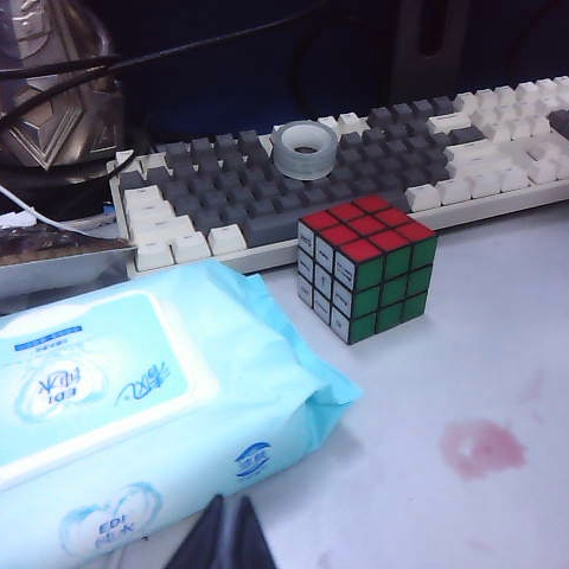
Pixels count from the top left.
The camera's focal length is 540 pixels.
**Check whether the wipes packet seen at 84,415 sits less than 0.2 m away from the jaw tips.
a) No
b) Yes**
b

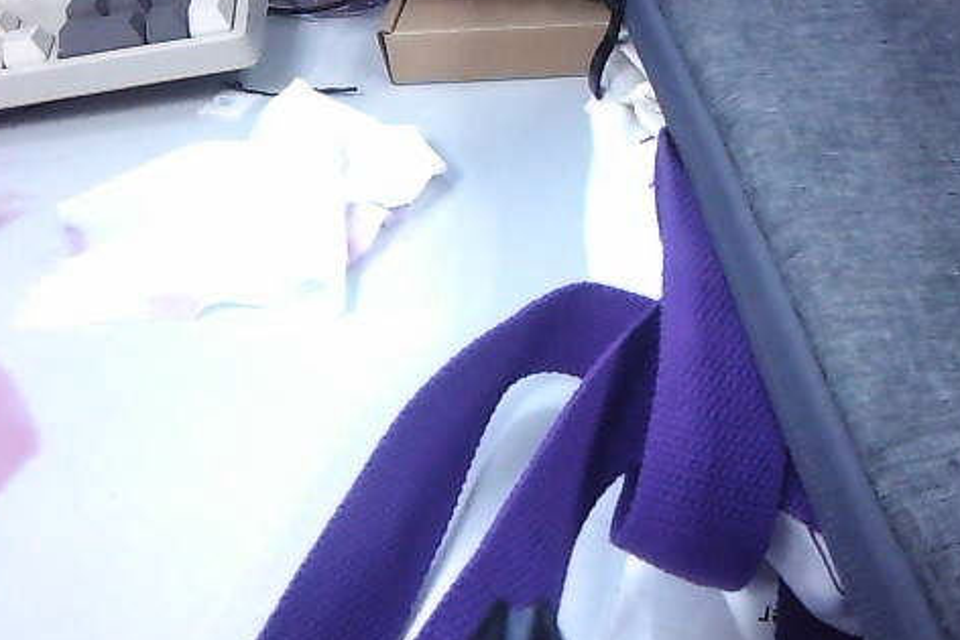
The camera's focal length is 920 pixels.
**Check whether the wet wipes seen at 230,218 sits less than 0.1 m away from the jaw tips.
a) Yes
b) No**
b

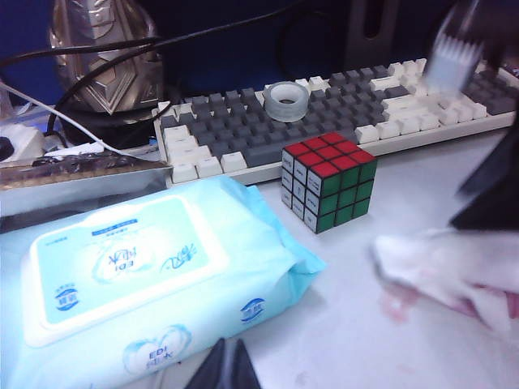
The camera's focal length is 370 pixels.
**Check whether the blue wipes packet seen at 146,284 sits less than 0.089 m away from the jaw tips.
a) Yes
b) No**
b

